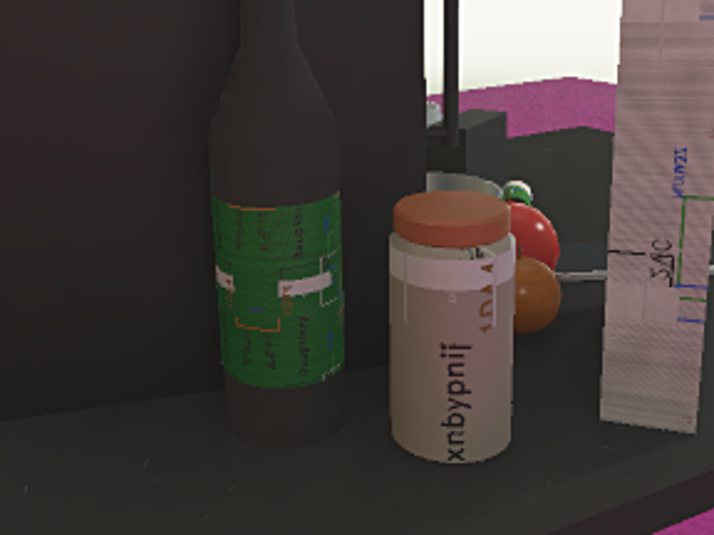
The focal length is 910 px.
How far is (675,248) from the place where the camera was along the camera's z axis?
533 millimetres

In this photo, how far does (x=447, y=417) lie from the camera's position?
519mm

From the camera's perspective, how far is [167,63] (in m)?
0.537

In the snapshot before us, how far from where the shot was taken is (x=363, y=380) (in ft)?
2.077

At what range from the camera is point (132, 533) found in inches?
18.75

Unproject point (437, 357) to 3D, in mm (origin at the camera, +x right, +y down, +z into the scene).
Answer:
(43, 48, 507)

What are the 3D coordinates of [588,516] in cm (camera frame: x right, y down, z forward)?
(11.8, 12.7, 49.7)

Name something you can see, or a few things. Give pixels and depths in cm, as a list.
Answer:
- box [665, 164]: 51.8 cm
- jar [452, 325]: 49.9 cm

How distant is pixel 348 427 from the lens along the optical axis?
0.575 m

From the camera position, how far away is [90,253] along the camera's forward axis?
0.562 m

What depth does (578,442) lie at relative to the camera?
1.838 ft

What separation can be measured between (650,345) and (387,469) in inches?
6.70
